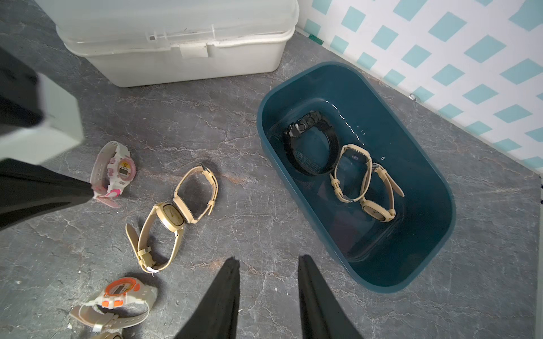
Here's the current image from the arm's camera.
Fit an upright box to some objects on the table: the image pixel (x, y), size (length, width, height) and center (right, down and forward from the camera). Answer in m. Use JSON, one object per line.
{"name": "white and orange watch", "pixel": [125, 291], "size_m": [0.075, 0.044, 0.032], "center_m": [-0.163, 0.129, 0.195]}

